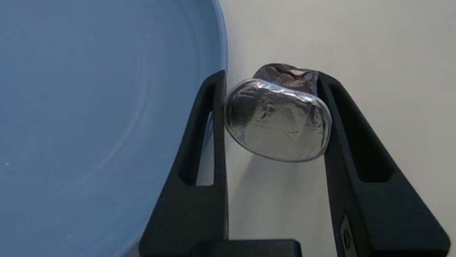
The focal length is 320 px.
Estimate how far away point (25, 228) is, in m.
0.13
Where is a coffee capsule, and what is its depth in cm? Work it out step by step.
Location: (279, 125)
Edges: (224, 112), (329, 112)
Size in the image = 329 - 224 = 105 px
True size ≈ 3.3 cm
Depth = focal length · true size / size in the image = 320 · 3.3 / 105 = 10.1 cm
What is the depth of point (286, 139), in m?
0.10
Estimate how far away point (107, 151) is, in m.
0.14
